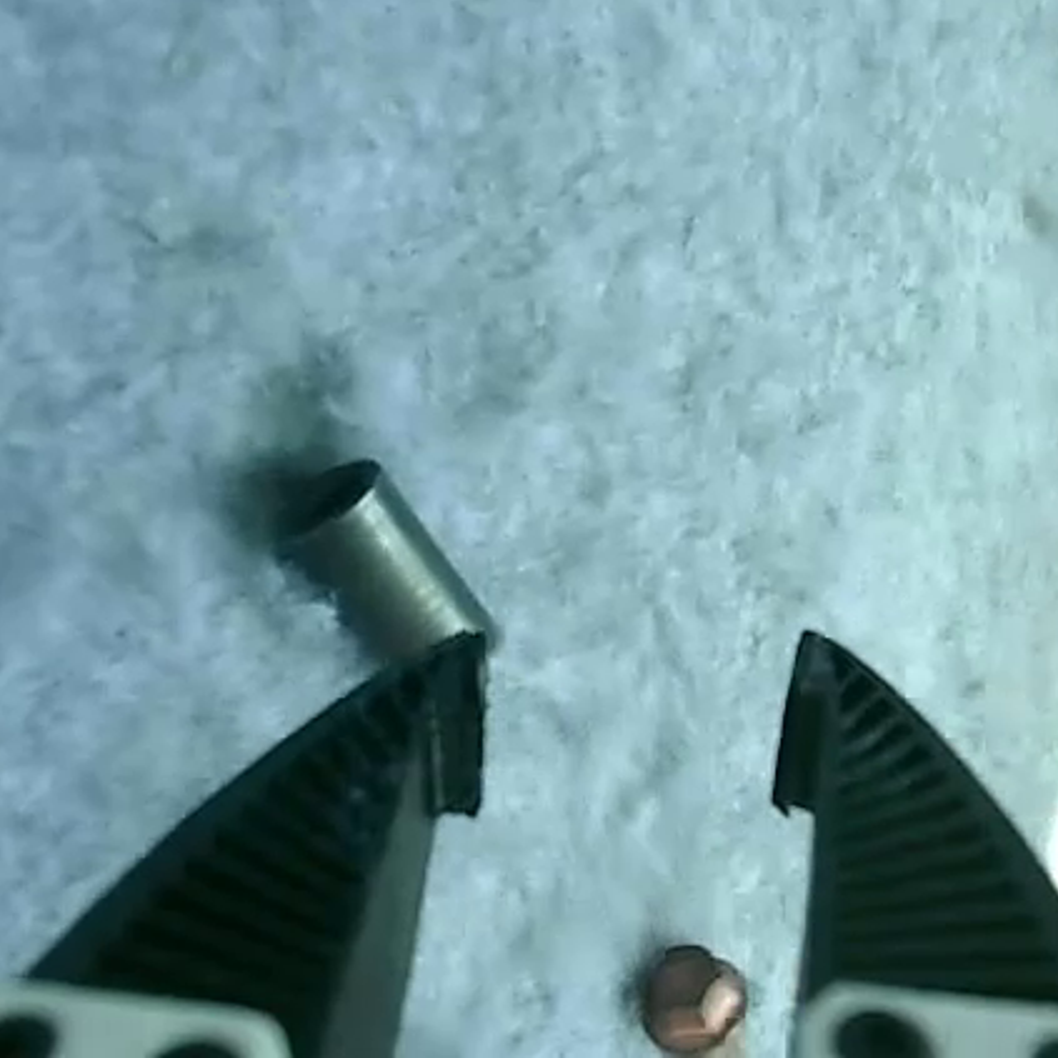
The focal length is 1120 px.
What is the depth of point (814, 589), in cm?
23.9
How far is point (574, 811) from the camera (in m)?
0.200
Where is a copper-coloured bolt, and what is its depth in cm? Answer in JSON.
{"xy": [691, 996], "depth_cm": 20.4}
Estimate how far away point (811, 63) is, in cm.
23.1
